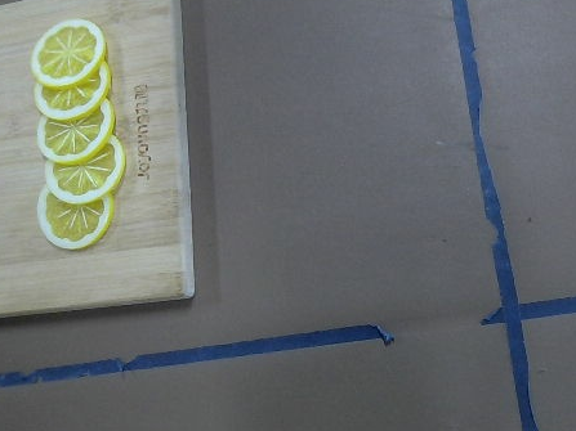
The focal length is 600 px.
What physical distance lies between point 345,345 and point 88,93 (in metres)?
0.26

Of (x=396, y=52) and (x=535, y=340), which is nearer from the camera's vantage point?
(x=535, y=340)

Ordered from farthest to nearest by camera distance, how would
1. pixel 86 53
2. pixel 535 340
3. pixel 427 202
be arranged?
pixel 86 53
pixel 427 202
pixel 535 340

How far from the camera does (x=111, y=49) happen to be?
1.502 ft

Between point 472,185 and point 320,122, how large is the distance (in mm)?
114

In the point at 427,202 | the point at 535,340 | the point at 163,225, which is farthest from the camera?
the point at 163,225

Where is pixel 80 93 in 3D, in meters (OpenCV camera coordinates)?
(-0.148, -0.088, 0.448)

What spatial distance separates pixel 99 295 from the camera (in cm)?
42.4

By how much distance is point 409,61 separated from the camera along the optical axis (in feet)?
1.36

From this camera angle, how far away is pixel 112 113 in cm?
44.0

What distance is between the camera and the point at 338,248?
0.40m

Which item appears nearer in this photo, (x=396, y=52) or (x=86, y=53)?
(x=396, y=52)

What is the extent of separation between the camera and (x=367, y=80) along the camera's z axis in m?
0.42

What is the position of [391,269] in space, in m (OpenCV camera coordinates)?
(0.068, 0.036, 0.390)

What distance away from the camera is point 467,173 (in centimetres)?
38.9

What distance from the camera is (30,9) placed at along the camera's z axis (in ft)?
1.59

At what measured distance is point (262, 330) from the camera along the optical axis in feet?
1.33

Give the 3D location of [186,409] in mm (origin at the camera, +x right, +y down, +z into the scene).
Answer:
(-70, 134, 409)

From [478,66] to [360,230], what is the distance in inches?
5.41

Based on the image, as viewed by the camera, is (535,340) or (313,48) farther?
(313,48)

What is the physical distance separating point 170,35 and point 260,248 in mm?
170

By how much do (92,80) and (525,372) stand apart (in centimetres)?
35.9

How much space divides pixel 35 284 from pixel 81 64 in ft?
0.53
